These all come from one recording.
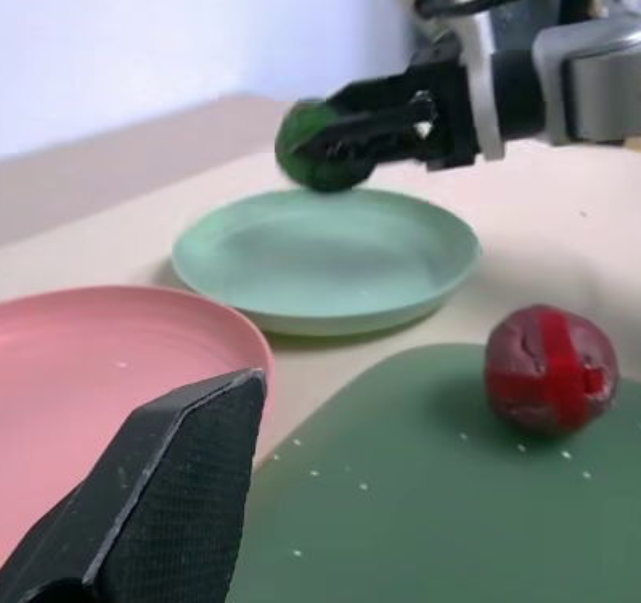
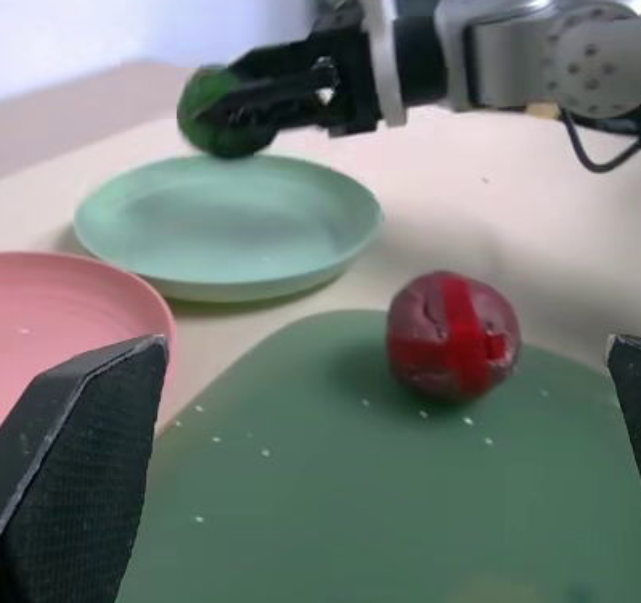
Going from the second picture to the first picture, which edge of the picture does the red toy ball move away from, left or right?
left

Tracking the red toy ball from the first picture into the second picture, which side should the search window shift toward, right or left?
left

